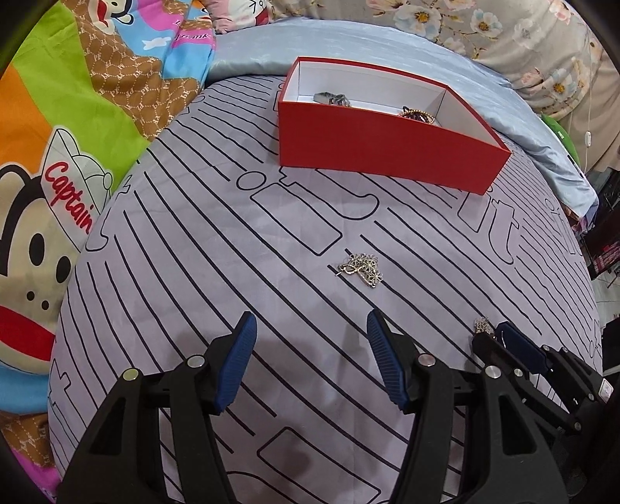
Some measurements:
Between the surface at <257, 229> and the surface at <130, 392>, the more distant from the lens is the surface at <257, 229>.
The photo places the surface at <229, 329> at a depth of 13.6 centimetres.
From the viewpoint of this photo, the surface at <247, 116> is 25.3 centimetres away.
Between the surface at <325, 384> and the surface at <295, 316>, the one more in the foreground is the surface at <325, 384>.
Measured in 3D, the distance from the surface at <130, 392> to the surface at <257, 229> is 13.7 centimetres.
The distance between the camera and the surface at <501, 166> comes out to 17.3 centimetres.
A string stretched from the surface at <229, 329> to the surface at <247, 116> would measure 24.5 centimetres.
